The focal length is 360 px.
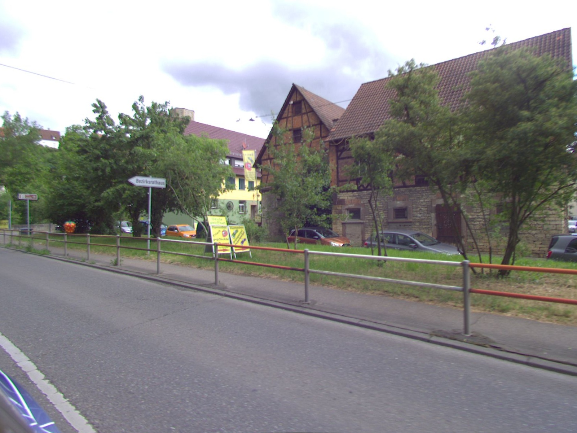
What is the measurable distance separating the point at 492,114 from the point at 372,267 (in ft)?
13.7

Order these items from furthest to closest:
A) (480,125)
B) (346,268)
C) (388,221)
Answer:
(388,221), (346,268), (480,125)

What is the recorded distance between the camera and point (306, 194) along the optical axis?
10897mm

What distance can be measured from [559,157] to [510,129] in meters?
0.79

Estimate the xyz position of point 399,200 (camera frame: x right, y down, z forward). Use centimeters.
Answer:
(625, -86, 2004)

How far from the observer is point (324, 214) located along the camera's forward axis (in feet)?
36.8

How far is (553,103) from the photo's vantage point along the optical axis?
511 cm

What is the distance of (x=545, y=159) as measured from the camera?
555 cm

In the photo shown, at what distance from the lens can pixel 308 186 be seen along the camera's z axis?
11270 millimetres

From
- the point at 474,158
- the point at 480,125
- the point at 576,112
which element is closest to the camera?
the point at 576,112

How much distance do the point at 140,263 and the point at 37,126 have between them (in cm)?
6787

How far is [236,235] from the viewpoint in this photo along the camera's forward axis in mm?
11515

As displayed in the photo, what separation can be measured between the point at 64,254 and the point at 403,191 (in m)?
16.5

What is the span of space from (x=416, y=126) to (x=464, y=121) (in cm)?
113

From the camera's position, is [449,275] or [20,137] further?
[20,137]

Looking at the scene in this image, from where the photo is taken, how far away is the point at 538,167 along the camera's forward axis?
536 centimetres

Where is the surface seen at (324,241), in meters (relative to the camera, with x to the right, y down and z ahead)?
(1.78, 1.18, 17.46)

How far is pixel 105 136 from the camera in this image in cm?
1820

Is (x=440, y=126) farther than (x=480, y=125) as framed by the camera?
Yes

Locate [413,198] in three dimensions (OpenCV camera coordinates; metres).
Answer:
(6.88, -0.97, 19.54)

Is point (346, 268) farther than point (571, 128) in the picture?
Yes

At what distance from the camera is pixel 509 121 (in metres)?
6.03

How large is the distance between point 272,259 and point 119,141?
12.6 metres
